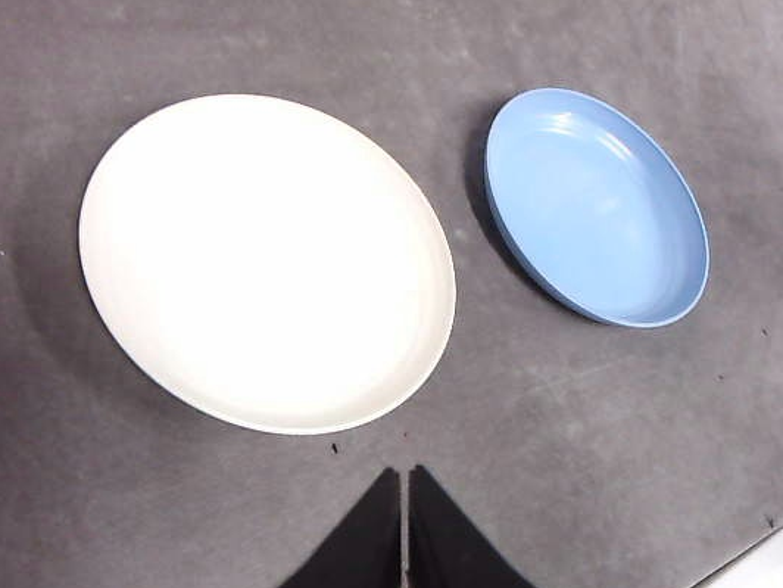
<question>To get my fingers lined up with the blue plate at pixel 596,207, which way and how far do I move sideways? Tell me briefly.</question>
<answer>My estimate is 5.8 inches to the right.</answer>
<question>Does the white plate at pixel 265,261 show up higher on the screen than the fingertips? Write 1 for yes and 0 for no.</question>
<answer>1.</answer>
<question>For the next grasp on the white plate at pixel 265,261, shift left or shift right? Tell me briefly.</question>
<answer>Pretty sure it's left.</answer>
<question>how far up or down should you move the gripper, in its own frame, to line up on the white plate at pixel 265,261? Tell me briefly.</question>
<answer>You'd move 1.0 inches down.</answer>
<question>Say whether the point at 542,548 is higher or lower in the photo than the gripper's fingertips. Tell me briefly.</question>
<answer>In the photo, the point at 542,548 appears lower than the gripper's fingertips.</answer>
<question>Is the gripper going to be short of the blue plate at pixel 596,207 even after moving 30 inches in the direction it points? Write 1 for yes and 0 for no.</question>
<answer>0</answer>
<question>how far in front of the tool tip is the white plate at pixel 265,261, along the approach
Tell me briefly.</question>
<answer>10.1 inches more.</answer>
